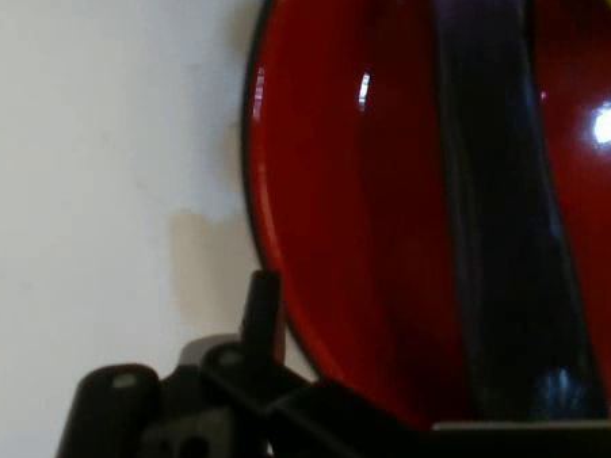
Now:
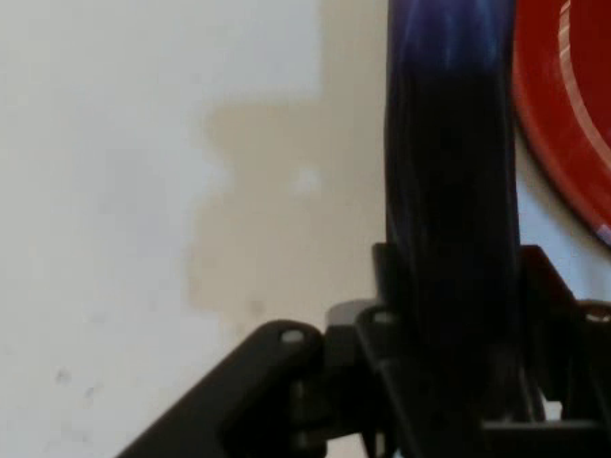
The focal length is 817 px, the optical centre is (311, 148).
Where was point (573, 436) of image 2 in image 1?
on the gripper
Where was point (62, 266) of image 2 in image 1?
out of view
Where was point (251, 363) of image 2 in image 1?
on the gripper
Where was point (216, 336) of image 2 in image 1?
out of view
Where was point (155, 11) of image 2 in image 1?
out of view
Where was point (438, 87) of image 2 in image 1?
moved
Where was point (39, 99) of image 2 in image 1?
out of view
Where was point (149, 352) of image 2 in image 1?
out of view
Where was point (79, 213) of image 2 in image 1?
out of view
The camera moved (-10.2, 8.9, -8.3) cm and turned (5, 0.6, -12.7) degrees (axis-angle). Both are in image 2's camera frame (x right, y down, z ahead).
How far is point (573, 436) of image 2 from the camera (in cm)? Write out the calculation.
Match in image 1: it moves with the camera, so can't triangulate
Depth ≈ 10.6 cm
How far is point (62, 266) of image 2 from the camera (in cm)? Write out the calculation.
Match in image 1: out of view, so can't triangulate
Depth ≈ 38.7 cm
